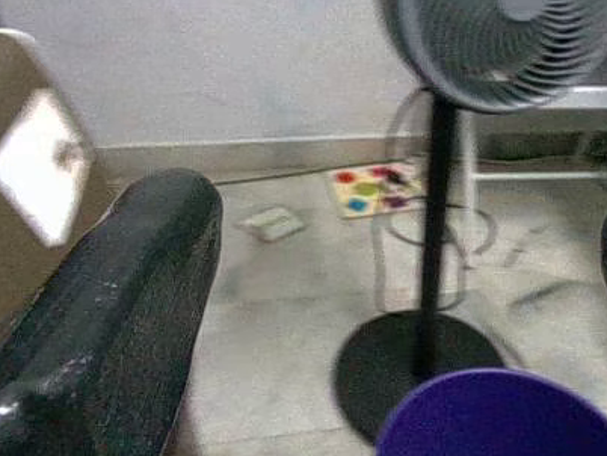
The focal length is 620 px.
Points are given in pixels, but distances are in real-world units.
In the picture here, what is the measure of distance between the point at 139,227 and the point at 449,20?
546 mm

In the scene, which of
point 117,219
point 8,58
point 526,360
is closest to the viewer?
point 117,219

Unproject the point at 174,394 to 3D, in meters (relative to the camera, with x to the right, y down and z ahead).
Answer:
(-0.017, 0.022, 0.087)

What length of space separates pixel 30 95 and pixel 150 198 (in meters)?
0.293

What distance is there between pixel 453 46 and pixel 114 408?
0.571 m

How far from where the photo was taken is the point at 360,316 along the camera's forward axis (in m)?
1.139

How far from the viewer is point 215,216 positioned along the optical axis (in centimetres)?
9.7

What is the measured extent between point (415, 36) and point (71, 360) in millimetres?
550

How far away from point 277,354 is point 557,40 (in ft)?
2.331

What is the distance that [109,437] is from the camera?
0.067 meters

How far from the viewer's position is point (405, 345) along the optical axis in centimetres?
104.9

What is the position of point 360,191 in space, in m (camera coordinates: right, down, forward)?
(0.133, -0.088, 1.429)

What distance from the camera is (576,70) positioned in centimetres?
60.0

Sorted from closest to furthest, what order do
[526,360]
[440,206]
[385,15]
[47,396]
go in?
1. [47,396]
2. [385,15]
3. [440,206]
4. [526,360]

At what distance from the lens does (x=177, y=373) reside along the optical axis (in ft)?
0.282

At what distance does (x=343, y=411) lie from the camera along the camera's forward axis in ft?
3.195

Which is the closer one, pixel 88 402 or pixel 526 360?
pixel 88 402

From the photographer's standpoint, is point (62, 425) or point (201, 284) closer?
point (62, 425)

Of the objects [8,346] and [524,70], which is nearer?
[8,346]

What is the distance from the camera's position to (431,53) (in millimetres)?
574

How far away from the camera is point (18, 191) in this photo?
300 millimetres

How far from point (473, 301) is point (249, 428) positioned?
1.534 ft

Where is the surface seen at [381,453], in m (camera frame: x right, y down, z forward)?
(0.077, 0.218, 0.609)
